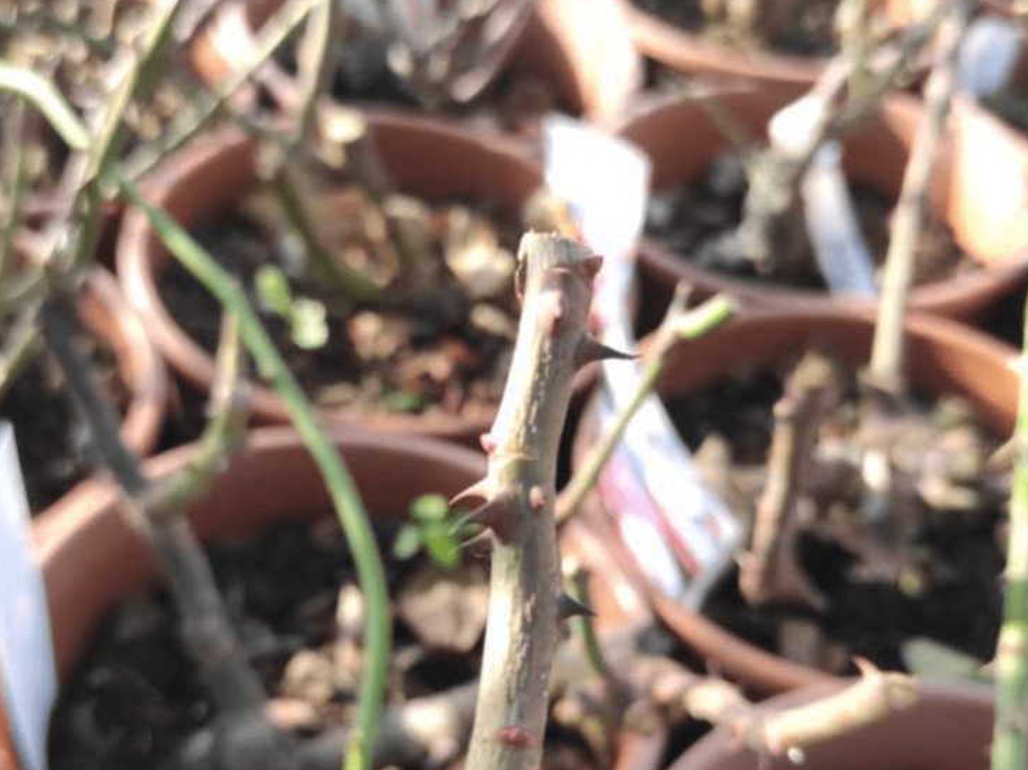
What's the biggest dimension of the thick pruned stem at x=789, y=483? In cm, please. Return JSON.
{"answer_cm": 6.3}
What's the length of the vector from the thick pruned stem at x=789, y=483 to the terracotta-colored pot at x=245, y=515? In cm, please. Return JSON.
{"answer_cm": 14.8}
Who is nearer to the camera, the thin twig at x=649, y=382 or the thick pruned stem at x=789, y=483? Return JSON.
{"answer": "thin twig"}
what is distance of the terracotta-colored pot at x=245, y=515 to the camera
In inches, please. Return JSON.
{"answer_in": 22.5}
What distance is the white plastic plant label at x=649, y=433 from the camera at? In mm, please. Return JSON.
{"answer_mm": 516}
